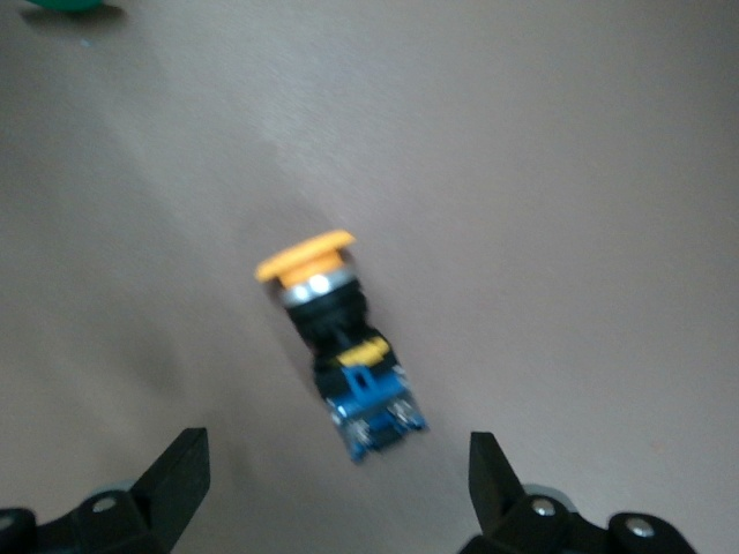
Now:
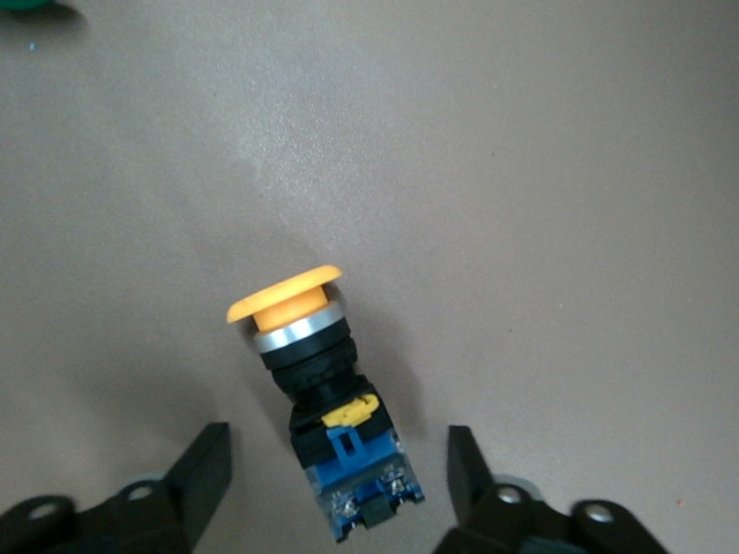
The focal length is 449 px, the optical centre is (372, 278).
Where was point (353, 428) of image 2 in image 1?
[367, 368]
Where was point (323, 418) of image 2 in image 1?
[341, 359]
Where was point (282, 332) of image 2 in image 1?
[304, 289]
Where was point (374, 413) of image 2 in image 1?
[385, 356]
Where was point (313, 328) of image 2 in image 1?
[331, 286]
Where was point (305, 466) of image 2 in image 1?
[325, 399]
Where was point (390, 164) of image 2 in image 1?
[398, 144]
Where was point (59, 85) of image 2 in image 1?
[108, 77]
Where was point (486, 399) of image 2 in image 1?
[483, 355]
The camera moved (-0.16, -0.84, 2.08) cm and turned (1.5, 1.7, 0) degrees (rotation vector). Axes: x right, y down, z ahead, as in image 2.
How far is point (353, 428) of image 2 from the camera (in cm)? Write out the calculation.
In image 1: (367, 368)
Lens distortion: small
Corrected for the turn = (367, 368) rotated by (-1.5, -1.7, 0) degrees = (354, 380)
Disparity in y = 380 − 428 = -48 px
Pixels from centre = 380 − 278 = 102 px
Depth = (focal length × move down − pixels from centre × move ahead) ÷ disparity = (449 × (-0.84) − 102 × 2.08) ÷ (-48) = (-377.16 − 212.16) ÷ (-48) = -589.32 ÷ (-48) = 12.3 cm
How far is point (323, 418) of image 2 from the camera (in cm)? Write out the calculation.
In image 1: (341, 359)
Lens distortion: small
Corrected for the turn = (341, 359) rotated by (-1.5, -1.7, 0) degrees = (327, 371)
Disparity in y = 371 − 418 = -47 px
Pixels from centre = 371 − 278 = 93 px
Depth = (focal length × move down − pixels from centre × move ahead) ÷ disparity = (449 × (-0.84) − 93 × 2.08) ÷ (-47) = (-377.16 − 193.44) ÷ (-47) = -570.6 ÷ (-47) = 12.1 cm
